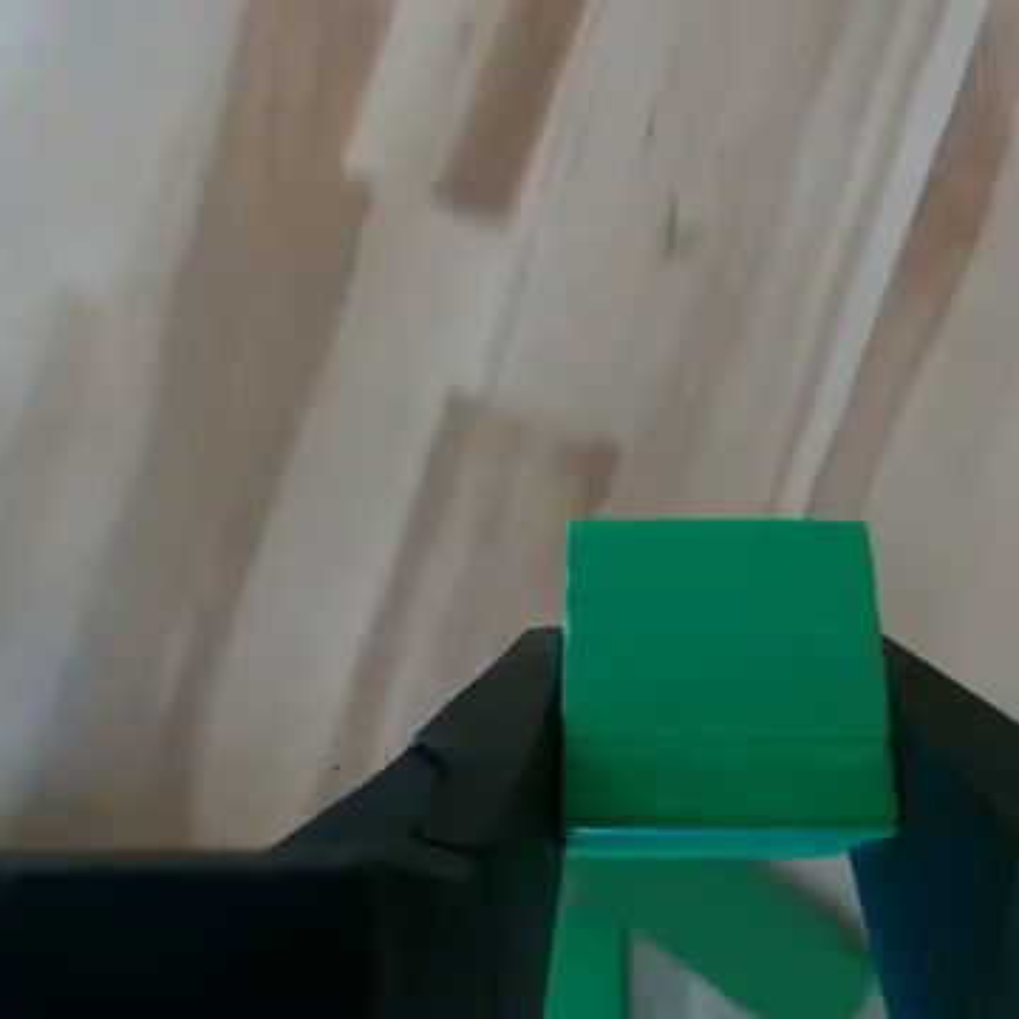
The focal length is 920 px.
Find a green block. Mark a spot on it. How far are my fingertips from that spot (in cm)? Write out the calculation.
Where the fingertips would meet: at (703, 678), depth ≈ 11.0 cm
Green block: at (728, 762), depth ≈ 7.9 cm
Ahead = object depth − fingertip depth = 7.9 − 11.0 = -3.1 cm
Right of the fingertips ≈ -0.1 cm
Down from the fingertips ≈ 0.2 cm
Total distance = √(ahead² + right² + down²) = √((-3.1)² + (-0.1)² + 0.2²) = 3.1 cm
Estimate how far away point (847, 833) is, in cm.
8.0
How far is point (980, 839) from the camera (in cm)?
6.7
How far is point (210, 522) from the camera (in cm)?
22.4
